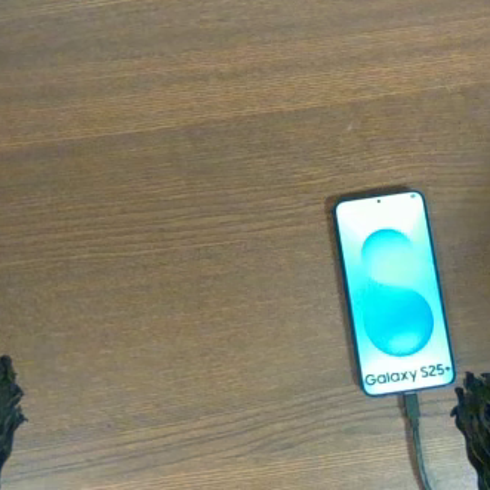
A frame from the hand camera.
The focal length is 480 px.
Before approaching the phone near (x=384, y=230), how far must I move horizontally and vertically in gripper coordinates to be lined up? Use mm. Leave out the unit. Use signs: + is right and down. (112, 106)
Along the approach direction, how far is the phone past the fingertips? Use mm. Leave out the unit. 282
